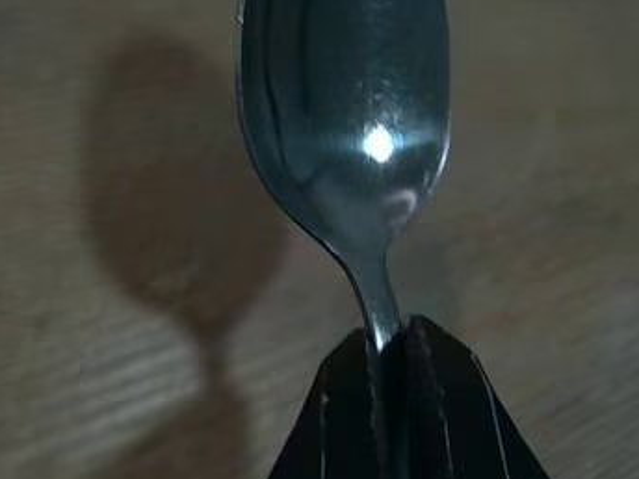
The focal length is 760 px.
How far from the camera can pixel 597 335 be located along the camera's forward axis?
0.580ft

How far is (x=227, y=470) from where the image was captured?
0.432 feet

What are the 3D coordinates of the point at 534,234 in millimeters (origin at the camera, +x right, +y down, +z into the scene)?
(50, -1, 179)

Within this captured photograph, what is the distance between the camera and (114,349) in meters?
0.13

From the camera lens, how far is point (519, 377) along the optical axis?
163mm

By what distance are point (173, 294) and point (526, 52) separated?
0.11 m

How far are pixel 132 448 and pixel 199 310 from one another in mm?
27

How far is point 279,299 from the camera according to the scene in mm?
149

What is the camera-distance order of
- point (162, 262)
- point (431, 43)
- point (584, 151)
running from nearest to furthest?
point (431, 43), point (162, 262), point (584, 151)

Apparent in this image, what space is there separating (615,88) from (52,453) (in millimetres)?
167

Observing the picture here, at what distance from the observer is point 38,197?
13.5 centimetres

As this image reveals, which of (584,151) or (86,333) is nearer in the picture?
(86,333)

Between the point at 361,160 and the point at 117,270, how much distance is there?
0.05 meters

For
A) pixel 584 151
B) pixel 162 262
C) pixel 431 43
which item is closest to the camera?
pixel 431 43

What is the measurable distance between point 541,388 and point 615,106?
0.278 ft

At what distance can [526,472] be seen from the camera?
77 millimetres

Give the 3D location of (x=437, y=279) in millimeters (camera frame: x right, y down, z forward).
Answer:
(25, 9, 162)

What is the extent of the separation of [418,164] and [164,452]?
2.52 inches

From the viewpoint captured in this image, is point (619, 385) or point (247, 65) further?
point (619, 385)

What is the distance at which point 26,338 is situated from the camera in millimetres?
126

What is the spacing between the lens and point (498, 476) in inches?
2.94

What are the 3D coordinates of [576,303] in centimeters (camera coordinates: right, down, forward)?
(6.0, 1.5, 17.8)

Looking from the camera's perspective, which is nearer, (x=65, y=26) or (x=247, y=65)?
(x=247, y=65)
